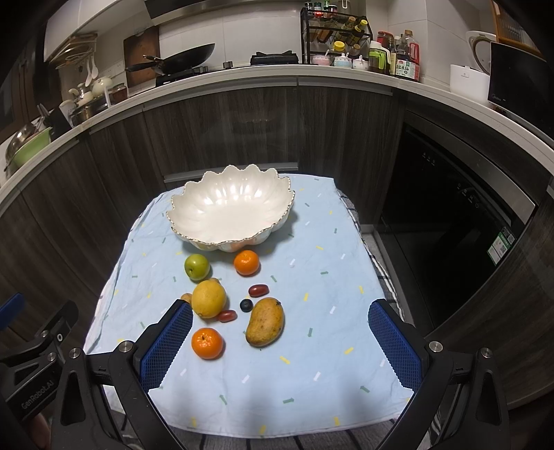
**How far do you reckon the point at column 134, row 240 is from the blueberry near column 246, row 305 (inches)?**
13.5 inches

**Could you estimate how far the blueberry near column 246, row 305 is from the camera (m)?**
0.321 meters

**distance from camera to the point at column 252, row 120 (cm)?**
66.7 centimeters

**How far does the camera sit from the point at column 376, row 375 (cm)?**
22.8 centimeters

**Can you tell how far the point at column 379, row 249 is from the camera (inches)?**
38.0 inches

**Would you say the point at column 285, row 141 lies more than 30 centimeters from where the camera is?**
Yes

